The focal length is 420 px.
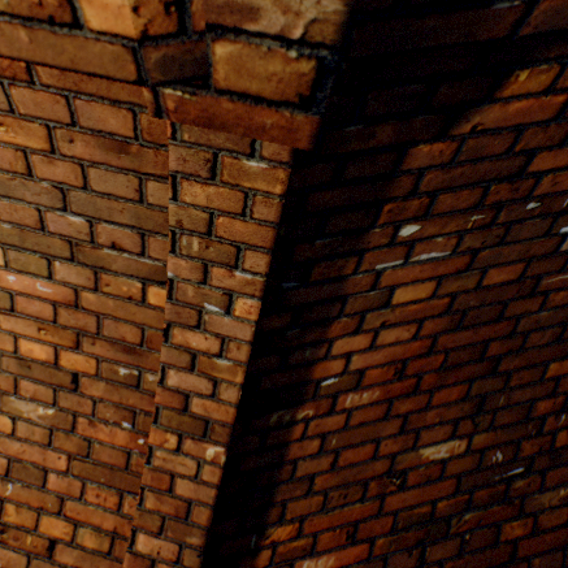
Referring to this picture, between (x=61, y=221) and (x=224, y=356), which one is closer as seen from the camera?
(x=61, y=221)

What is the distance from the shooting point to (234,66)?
646 millimetres

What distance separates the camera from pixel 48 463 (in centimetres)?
163

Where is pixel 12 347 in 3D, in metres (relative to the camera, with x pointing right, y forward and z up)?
(-0.99, 1.45, -0.23)

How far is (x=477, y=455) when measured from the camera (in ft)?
6.52

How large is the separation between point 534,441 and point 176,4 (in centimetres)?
222

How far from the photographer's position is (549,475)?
2.09 meters

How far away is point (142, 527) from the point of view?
60.9 inches

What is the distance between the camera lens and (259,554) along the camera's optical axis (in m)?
1.83

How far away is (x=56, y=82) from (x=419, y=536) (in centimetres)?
216

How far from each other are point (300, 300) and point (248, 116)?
2.52 ft

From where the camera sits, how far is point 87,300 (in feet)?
4.27

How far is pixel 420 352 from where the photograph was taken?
171 centimetres

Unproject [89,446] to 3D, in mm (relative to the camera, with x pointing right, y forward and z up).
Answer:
(-747, 1596, -606)

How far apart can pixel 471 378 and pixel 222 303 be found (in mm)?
1194

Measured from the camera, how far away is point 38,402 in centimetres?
155

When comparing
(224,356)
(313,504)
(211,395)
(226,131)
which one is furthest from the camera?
(313,504)

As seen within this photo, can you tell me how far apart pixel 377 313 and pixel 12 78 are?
1301mm

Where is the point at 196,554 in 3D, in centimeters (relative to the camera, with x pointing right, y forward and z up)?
(-32, 156, -93)

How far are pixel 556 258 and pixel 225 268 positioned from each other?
127 centimetres

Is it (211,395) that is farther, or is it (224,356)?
(211,395)

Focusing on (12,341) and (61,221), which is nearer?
(61,221)

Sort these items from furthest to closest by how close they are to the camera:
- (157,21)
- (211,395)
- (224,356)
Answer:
(211,395), (224,356), (157,21)
